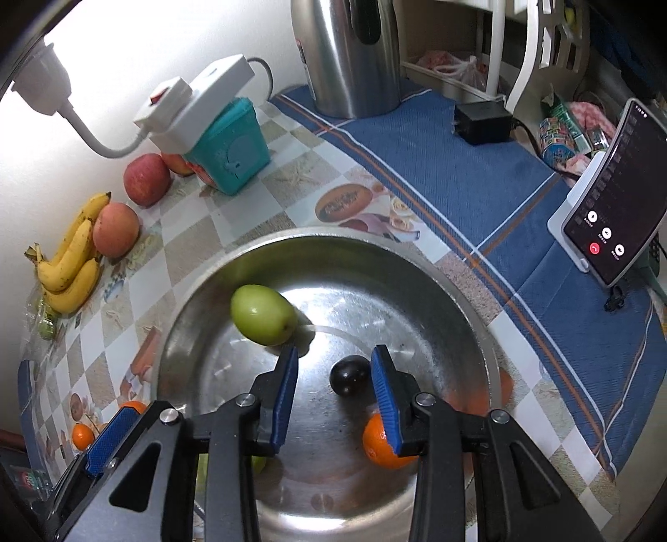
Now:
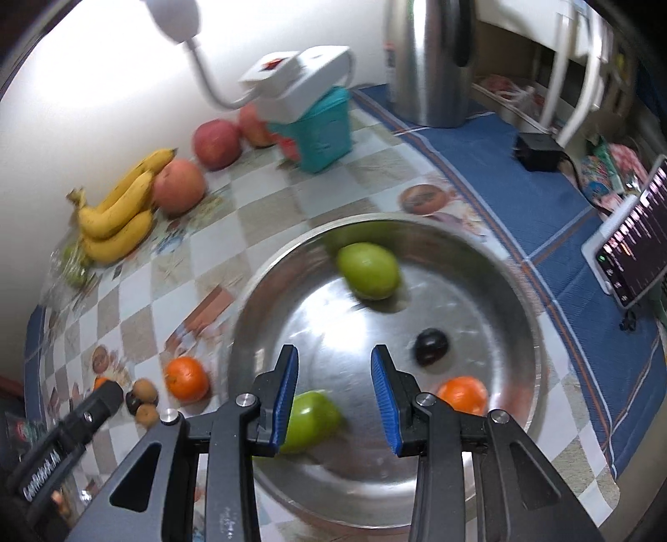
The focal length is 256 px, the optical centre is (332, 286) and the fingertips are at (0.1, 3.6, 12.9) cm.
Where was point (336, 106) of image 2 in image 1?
[236, 121]
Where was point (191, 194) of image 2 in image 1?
[123, 237]
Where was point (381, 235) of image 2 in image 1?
[286, 256]
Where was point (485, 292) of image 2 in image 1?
[415, 303]
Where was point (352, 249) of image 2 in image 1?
[242, 293]
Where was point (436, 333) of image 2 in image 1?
[353, 362]
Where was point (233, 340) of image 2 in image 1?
[157, 385]
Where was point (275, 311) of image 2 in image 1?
[195, 351]
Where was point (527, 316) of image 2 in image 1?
[471, 323]
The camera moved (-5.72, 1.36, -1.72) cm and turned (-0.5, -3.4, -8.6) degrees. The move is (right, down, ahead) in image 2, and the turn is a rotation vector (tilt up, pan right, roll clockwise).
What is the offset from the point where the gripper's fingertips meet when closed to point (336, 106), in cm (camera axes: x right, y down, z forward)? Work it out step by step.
Match in image 1: (236, 121)
Lens distortion: too large to triangulate
Depth by eye ≈ 21.1 cm
Right of the camera ≈ 0.4 cm
Down from the camera ≈ -18.1 cm
From the fingertips = (right, down, depth) - fingertips = (0.4, -18.1, 21.1) - (0.1, 3.6, 12.9) = (0.3, -21.7, 8.2) cm
Would the fingertips close on that exact spot? no
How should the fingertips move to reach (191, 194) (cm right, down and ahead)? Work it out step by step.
Match in image 1: (123, 237)
Lens distortion: too large to triangulate
Depth by eye ≈ 26.7 cm
Right of the camera ≈ -17.4 cm
Down from the camera ≈ -11.4 cm
From the fingertips = (right, down, depth) - fingertips = (-17.4, -11.4, 26.7) - (0.1, 3.6, 12.9) = (-17.5, -15.0, 13.8) cm
Would the fingertips close on that exact spot? no
